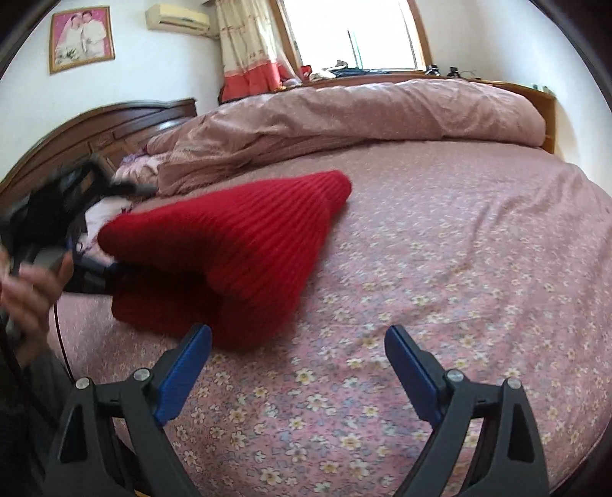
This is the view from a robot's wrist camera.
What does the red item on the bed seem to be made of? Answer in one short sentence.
It seems to be made of a soft knitted fabric.
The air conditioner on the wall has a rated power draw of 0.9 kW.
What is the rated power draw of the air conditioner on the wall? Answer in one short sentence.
The air conditioner's rated power draw is 0.9 kW.
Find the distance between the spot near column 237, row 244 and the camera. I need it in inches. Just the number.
4.9
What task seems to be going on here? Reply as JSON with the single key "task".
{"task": "folding or handling a red knitted item on a bed"}
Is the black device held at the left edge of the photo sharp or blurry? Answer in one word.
Blurry
